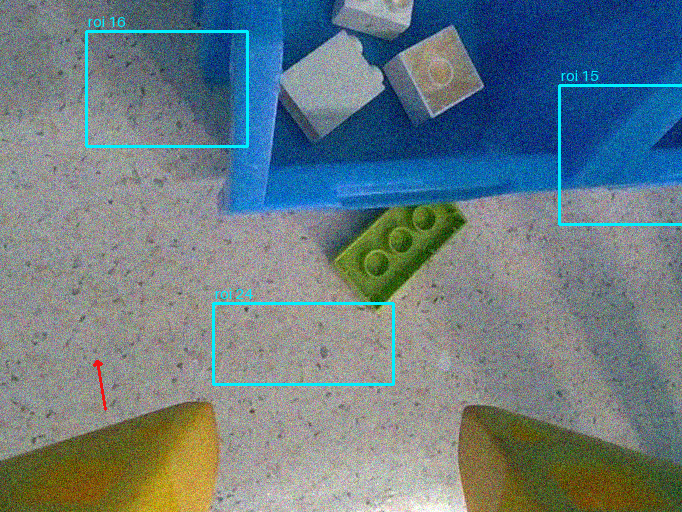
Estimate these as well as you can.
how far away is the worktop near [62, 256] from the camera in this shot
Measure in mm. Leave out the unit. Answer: 208
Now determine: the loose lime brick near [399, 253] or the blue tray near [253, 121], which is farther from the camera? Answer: loose lime brick
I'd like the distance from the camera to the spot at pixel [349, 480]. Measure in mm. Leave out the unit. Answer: 249
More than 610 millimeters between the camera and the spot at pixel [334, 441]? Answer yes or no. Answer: no
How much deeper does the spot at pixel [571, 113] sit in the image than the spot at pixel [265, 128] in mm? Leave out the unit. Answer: 70
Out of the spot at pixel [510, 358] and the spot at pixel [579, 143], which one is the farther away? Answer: spot at pixel [510, 358]
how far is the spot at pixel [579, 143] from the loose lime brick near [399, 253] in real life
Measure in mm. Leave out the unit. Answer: 88
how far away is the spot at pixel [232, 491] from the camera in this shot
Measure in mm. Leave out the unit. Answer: 231
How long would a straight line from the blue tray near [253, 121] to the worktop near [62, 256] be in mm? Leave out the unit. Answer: 118
